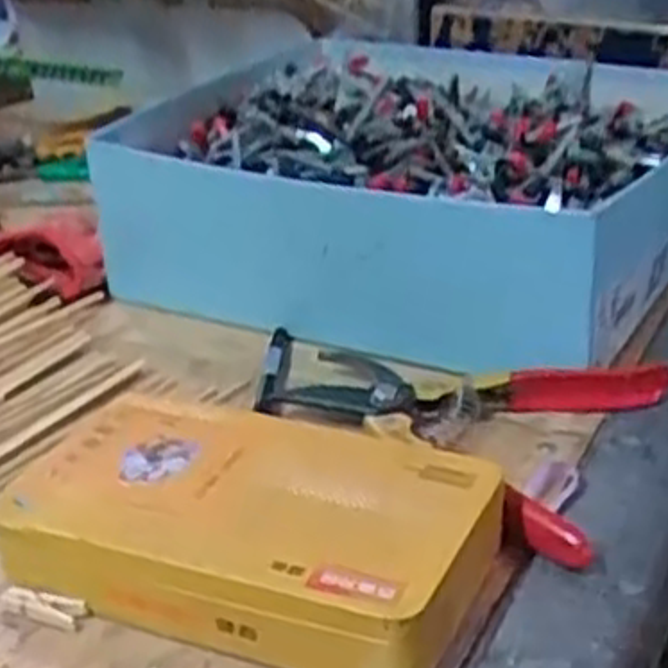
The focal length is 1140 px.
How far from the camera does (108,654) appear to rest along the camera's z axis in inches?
16.88

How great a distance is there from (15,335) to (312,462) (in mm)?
239

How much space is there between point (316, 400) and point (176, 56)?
0.528 meters

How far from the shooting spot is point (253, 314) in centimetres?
65.5

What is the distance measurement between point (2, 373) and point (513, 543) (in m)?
0.288

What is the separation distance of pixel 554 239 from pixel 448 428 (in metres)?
0.104

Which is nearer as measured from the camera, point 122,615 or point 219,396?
point 122,615

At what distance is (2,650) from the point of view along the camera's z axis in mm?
432

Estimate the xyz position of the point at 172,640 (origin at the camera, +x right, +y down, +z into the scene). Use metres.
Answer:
(-0.061, 0.115, 0.429)

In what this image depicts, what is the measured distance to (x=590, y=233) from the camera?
1.755 ft

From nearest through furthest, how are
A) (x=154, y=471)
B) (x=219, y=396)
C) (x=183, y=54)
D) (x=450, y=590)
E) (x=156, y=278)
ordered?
(x=450, y=590)
(x=154, y=471)
(x=219, y=396)
(x=156, y=278)
(x=183, y=54)

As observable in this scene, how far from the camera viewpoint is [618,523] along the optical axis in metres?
0.480

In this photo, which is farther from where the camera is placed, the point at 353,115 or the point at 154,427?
the point at 353,115

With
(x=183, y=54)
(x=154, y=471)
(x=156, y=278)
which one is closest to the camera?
(x=154, y=471)

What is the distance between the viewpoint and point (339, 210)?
57.8 cm

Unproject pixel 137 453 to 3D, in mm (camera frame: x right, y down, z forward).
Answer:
(-82, 50, 480)

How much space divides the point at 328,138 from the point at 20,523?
0.290 metres

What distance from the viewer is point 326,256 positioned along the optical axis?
1.984 ft

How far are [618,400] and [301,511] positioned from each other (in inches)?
7.92

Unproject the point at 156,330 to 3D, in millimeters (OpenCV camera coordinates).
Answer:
(-101, -2, 661)

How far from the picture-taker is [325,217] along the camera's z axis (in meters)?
0.586

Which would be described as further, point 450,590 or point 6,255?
point 6,255

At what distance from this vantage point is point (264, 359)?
0.619 meters
